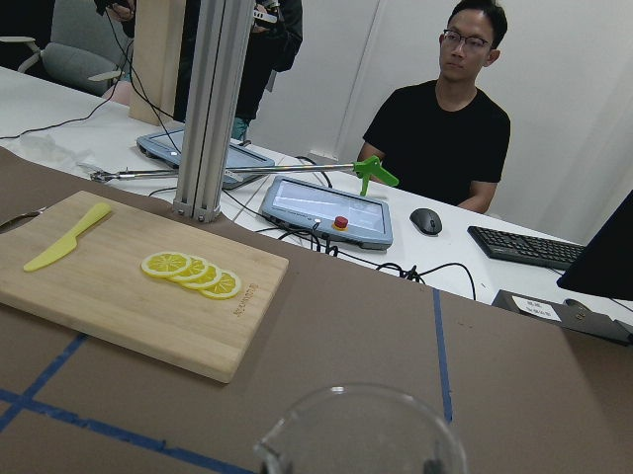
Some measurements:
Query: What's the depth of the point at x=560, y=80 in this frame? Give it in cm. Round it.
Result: roughly 231 centimeters
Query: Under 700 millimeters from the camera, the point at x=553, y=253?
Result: no
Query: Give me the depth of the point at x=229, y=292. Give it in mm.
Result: roughly 560 millimeters
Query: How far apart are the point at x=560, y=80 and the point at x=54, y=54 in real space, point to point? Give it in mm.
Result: roughly 2550 millimeters
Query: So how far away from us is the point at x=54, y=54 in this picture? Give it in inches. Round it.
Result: roughly 90 inches
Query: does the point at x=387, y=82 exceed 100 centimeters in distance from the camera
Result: yes
